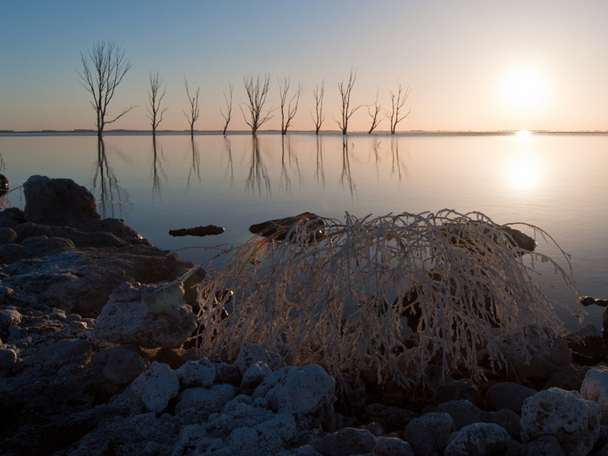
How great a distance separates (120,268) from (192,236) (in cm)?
304

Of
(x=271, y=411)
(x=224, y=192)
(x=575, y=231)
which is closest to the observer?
(x=271, y=411)

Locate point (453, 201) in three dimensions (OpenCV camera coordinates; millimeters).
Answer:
(2724, -490, 10140)

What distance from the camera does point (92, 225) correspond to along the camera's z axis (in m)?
7.97

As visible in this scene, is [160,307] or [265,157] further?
[265,157]

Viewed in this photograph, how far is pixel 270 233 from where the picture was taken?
4127 mm

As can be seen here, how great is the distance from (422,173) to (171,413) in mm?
14485

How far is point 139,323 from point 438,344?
5.57ft

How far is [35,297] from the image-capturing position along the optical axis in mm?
4664

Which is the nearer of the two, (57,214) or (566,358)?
(566,358)

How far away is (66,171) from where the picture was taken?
59.4 ft

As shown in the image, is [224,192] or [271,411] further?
[224,192]

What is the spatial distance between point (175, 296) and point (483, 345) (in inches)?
71.9

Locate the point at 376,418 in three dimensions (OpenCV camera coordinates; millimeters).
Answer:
(353, 860, 2736)

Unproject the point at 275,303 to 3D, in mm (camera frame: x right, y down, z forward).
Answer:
(-121, 381, 3147)

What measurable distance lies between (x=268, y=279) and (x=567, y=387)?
171 cm

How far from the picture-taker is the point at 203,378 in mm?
2847

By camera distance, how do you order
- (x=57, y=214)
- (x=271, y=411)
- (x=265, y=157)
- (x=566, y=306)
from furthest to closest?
(x=265, y=157) → (x=57, y=214) → (x=566, y=306) → (x=271, y=411)

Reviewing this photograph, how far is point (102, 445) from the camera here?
2.40 m

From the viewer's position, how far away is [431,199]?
1043cm

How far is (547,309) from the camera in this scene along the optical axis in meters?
3.08

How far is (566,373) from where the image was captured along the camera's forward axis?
10.2ft

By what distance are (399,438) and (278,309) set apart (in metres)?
1.08
